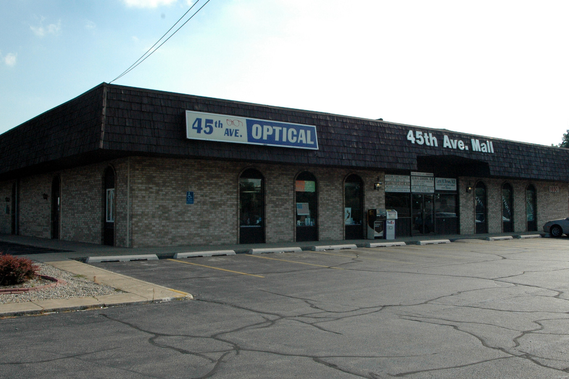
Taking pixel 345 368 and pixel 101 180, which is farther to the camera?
pixel 101 180

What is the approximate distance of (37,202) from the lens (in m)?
25.8

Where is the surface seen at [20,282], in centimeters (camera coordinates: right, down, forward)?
(-530, 187, 989)

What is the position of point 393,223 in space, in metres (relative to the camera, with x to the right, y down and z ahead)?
(5.31, 1.64, 23.79)

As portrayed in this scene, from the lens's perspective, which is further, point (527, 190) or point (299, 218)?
point (527, 190)

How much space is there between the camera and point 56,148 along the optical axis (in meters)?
18.2

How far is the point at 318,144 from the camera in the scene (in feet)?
65.5

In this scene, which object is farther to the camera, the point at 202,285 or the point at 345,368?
the point at 202,285

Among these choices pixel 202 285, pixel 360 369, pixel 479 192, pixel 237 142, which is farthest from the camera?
pixel 479 192

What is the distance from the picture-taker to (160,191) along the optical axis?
17982 millimetres

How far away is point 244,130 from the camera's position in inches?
709

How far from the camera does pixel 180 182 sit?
18396 mm

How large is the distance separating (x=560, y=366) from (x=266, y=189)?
1585cm

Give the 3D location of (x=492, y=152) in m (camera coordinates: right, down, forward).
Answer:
(11.30, -2.01, 26.57)

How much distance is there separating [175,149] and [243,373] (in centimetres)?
1250

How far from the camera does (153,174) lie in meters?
17.8

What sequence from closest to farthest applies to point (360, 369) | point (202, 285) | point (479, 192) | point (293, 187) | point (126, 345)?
point (360, 369) → point (126, 345) → point (202, 285) → point (293, 187) → point (479, 192)

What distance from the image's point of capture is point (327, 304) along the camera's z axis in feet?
28.1

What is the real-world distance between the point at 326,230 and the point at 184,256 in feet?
27.7

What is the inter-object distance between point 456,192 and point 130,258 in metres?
19.4

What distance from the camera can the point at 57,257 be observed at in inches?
590

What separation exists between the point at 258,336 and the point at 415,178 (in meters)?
20.8

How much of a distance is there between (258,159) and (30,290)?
33.7 ft
